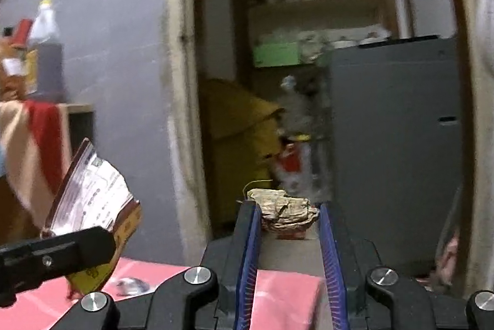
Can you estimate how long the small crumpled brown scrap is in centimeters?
Roughly 2.2 centimetres

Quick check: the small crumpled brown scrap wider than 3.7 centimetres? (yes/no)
No

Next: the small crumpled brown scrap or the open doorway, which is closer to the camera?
The small crumpled brown scrap

